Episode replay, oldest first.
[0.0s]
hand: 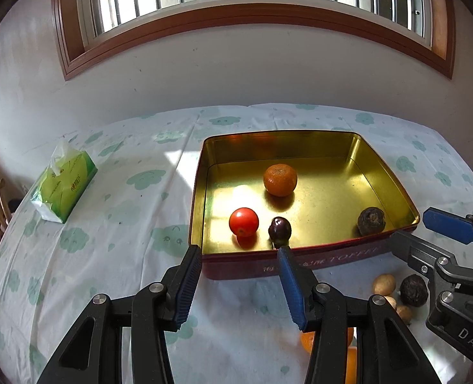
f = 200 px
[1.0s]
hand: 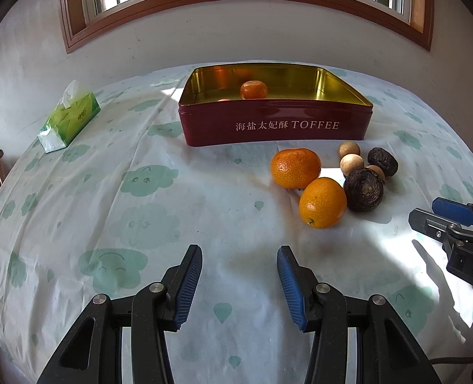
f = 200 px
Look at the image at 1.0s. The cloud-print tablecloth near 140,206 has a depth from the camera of 16.6 centimetres.
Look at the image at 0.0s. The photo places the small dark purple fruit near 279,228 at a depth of 18.5 centimetres.
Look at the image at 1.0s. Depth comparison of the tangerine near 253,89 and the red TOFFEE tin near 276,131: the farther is the tangerine.
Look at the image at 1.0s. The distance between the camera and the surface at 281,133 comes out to 20.9 centimetres.
